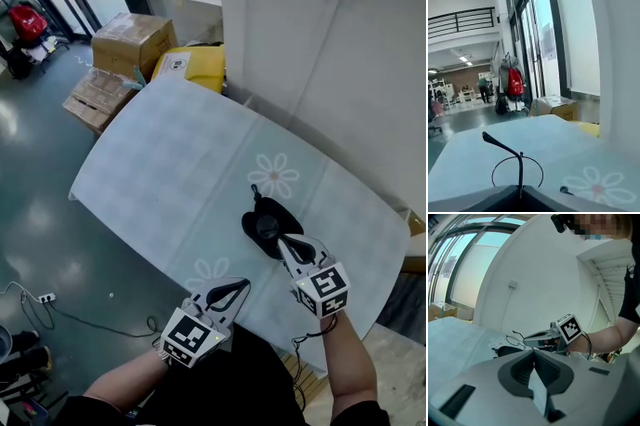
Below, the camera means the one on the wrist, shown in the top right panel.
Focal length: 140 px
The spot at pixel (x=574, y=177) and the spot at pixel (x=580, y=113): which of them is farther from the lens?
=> the spot at pixel (x=580, y=113)
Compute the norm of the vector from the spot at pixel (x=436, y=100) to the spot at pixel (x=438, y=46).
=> 6.2 feet
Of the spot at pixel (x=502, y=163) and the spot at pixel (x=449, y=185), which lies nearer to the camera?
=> the spot at pixel (x=449, y=185)
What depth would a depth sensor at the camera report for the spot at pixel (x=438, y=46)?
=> 12.9 feet
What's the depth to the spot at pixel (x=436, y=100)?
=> 14.1 feet
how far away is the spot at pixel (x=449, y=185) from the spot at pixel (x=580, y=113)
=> 5.5 feet
